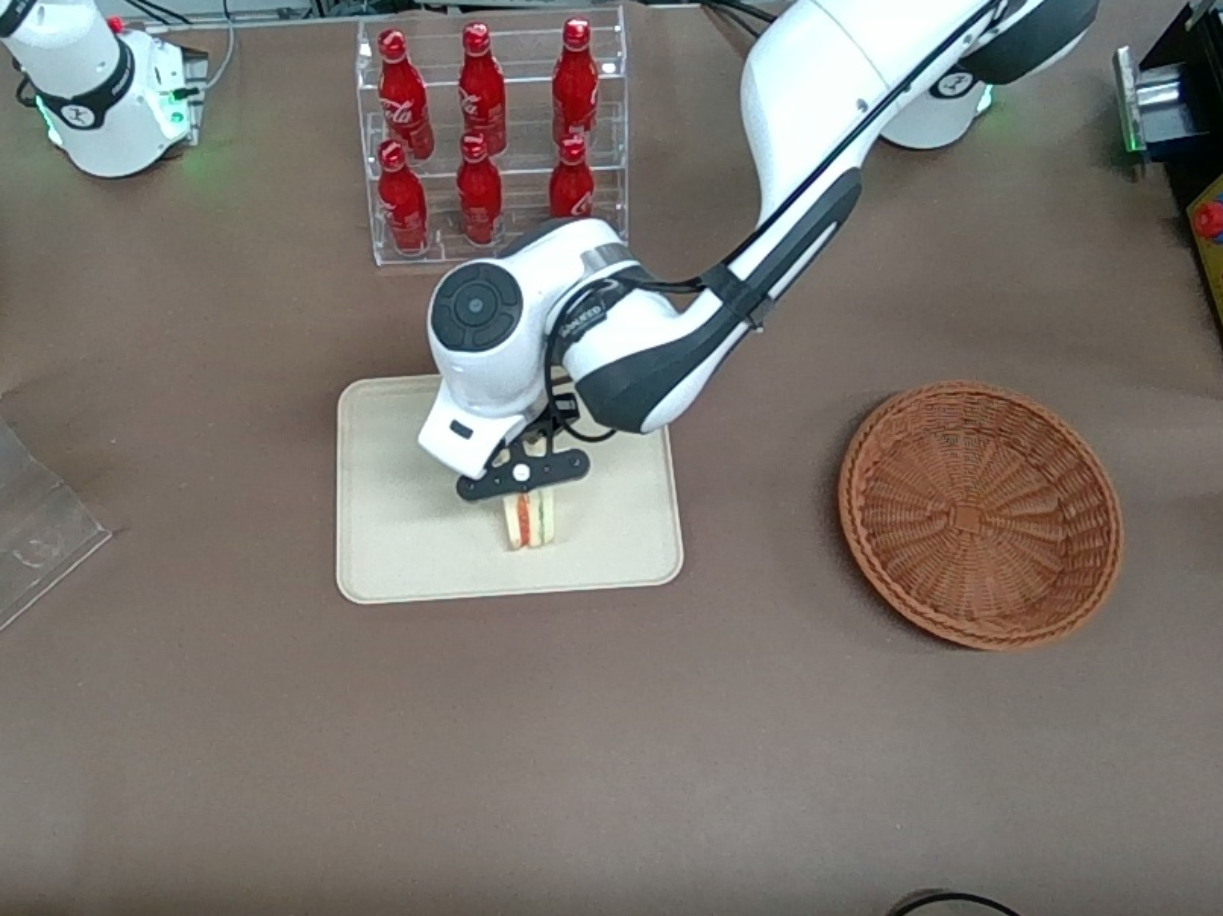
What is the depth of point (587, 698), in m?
1.032
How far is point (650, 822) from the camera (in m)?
0.978
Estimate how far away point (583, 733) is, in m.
1.021
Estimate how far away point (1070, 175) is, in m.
1.245
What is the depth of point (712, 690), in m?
1.029
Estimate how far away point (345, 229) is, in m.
1.262
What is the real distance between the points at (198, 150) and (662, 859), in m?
1.033
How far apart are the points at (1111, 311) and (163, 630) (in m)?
1.149
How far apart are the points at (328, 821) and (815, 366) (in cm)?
73.3
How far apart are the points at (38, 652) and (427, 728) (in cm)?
43.1
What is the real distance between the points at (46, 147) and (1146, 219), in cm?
141.4
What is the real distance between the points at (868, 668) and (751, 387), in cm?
33.1
